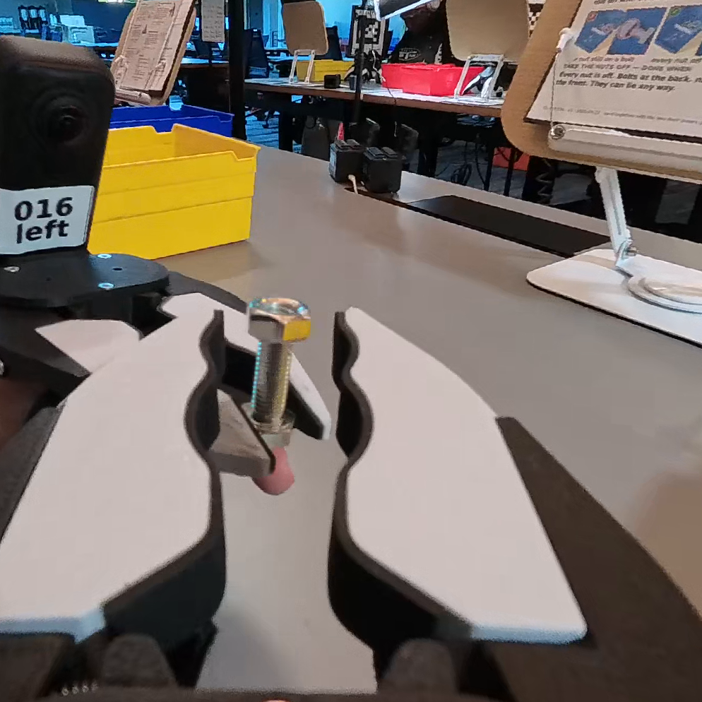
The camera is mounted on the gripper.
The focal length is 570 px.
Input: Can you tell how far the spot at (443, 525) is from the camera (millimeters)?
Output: ~78 millimeters
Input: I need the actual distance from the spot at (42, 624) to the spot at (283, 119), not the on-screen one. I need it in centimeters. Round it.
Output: ~375 centimeters
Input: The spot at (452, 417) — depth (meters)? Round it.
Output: ~0.10 meters
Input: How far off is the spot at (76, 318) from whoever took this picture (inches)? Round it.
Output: ~8 inches
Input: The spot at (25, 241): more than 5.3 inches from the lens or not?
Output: yes
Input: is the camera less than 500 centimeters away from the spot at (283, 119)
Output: yes
